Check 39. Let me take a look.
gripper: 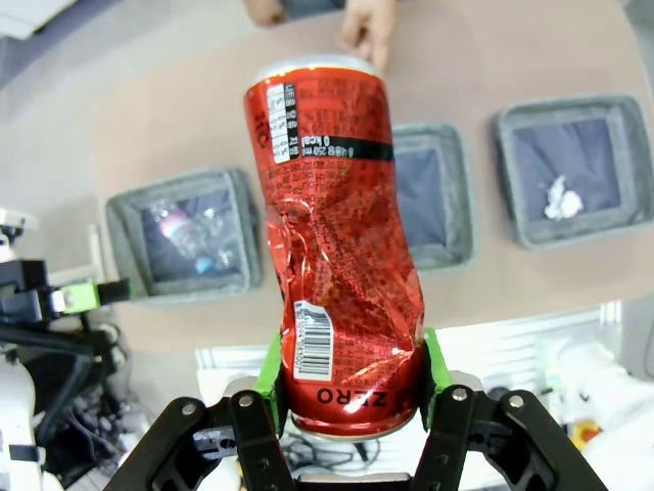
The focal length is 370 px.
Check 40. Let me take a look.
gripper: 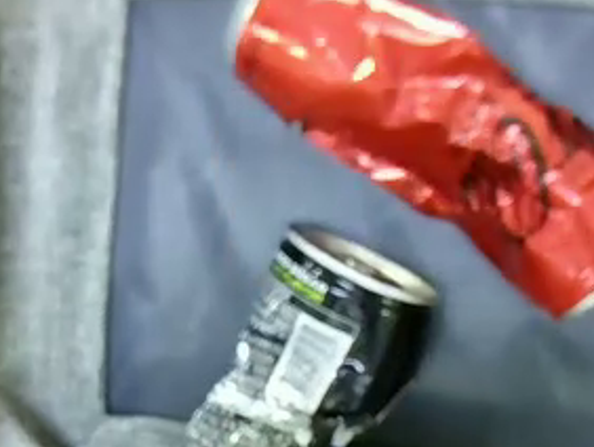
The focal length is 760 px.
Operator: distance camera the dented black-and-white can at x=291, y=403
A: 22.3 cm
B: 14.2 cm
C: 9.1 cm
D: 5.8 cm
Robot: A
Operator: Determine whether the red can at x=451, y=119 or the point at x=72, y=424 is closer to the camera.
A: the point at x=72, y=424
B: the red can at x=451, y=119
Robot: B
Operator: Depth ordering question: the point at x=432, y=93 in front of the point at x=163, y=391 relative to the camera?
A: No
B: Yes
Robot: B
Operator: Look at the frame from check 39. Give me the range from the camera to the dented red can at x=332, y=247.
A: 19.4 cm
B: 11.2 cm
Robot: B
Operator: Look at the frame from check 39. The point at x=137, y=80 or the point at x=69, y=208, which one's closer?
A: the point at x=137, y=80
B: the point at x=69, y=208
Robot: A
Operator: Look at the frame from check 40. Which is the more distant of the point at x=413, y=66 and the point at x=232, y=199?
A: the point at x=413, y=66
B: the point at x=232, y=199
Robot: B
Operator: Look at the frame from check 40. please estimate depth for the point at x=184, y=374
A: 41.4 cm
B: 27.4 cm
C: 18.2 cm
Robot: B
